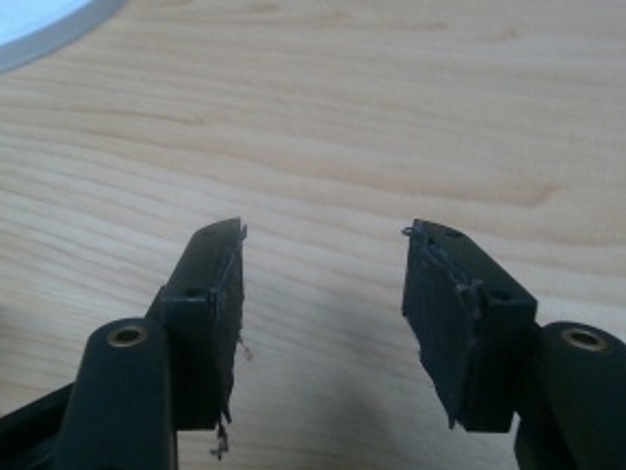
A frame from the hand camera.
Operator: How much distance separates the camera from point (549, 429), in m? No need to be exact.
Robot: 0.07 m
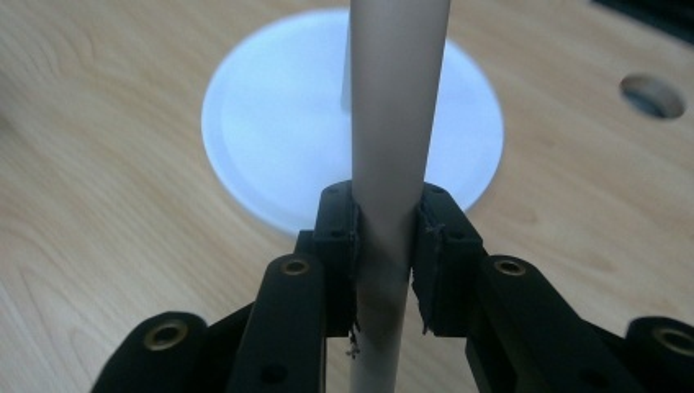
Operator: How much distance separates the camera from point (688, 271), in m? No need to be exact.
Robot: 0.22 m
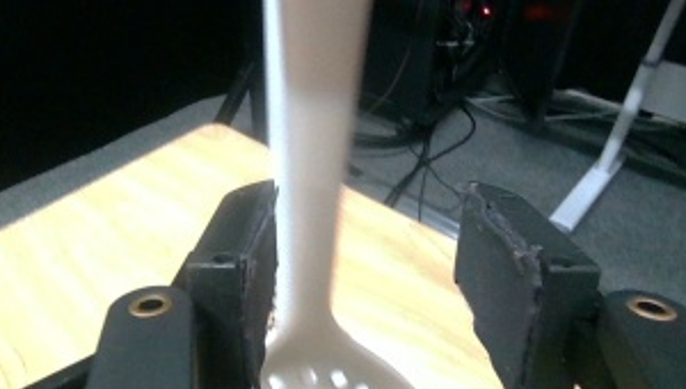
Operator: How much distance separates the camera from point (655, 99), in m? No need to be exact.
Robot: 1.46 m
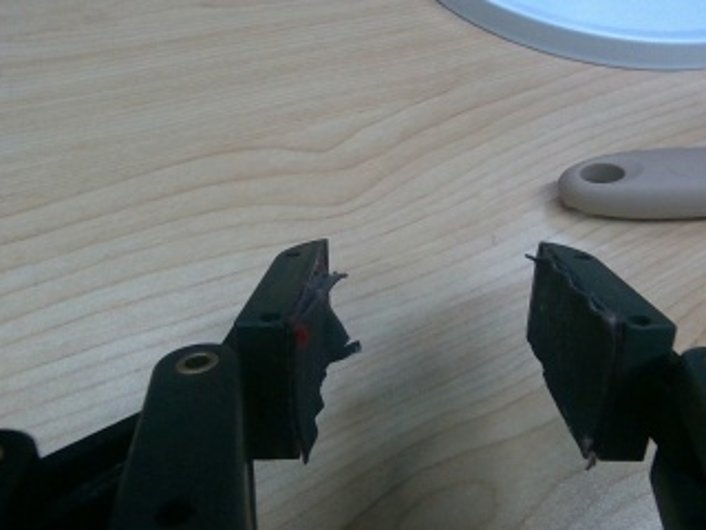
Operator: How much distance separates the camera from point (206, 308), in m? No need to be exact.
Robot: 0.14 m
